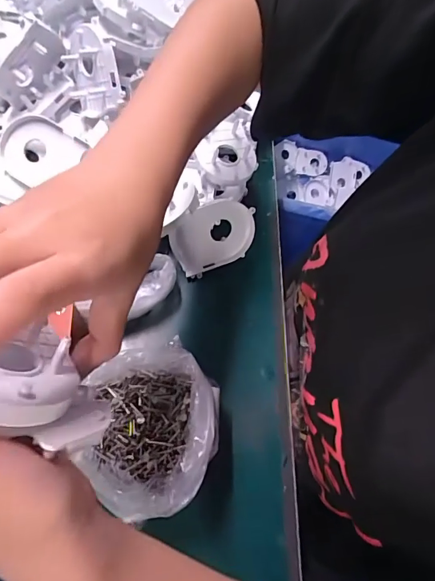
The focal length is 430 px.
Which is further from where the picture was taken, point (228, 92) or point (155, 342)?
point (155, 342)

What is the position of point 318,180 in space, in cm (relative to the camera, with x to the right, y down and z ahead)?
(23.1, -24.9, 97.2)

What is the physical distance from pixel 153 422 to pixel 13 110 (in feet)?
1.206

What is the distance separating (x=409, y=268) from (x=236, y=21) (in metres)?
0.205

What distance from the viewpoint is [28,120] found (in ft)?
1.359

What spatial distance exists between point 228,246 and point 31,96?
26.9 cm

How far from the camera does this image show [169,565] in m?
0.230

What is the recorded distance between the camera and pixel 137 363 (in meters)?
0.315

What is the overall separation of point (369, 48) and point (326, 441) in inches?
9.58

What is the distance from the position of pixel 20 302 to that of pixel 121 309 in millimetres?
71

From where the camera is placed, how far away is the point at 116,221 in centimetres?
19.6

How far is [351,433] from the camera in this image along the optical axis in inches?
9.94

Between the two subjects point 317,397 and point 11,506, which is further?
point 317,397

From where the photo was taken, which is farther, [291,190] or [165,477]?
[291,190]

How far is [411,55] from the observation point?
242 millimetres

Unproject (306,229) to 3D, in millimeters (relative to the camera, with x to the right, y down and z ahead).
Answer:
(141, -97, 672)

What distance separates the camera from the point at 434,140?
25.0cm

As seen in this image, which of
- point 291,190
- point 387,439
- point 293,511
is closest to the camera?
point 387,439

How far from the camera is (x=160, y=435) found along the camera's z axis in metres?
0.302

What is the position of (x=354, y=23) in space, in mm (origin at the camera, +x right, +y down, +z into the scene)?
(84, -162, 260)

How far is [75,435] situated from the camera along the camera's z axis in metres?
0.184

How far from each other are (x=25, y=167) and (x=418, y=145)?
1.151 ft

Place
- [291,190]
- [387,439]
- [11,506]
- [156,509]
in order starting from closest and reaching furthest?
[11,506] → [387,439] → [156,509] → [291,190]
